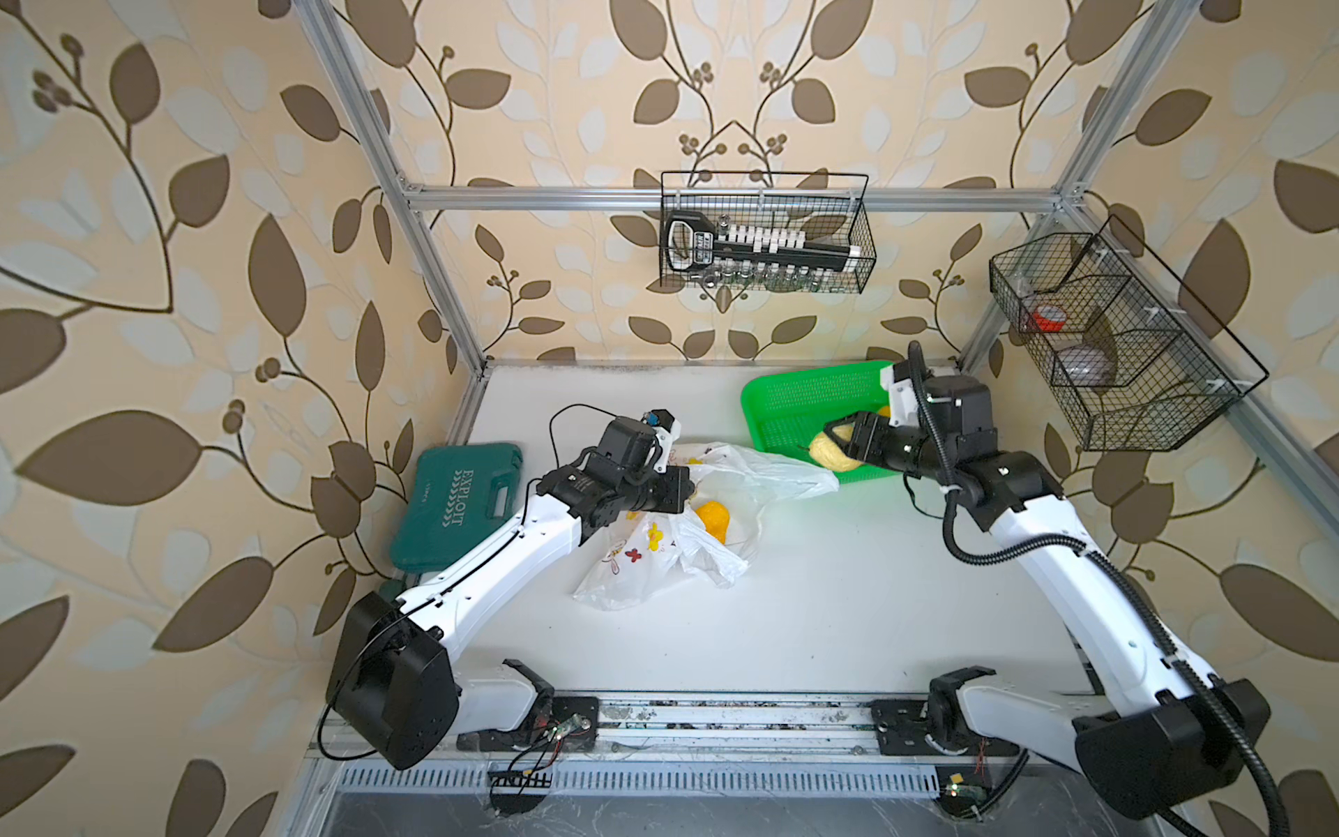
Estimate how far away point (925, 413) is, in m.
0.596
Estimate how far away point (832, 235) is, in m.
0.998
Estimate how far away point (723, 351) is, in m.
1.262
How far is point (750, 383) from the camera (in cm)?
107.6
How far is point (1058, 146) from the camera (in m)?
0.882
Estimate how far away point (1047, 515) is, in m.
0.495
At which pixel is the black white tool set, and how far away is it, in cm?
(695, 240), 85.5 cm
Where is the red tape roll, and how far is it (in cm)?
(1049, 318), 82.8 cm
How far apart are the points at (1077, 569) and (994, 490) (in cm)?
9.2
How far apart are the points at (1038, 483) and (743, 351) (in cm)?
80.1
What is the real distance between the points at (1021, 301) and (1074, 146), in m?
0.328
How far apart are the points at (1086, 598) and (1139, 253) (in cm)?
64.8
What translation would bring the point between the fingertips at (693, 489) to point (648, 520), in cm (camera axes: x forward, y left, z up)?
-1.4, 7.0, -4.6
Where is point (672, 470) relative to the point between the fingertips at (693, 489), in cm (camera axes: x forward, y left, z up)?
-9.5, 3.0, 4.1
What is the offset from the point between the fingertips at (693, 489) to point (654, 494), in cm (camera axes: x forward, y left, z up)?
-11.6, 5.4, 1.0
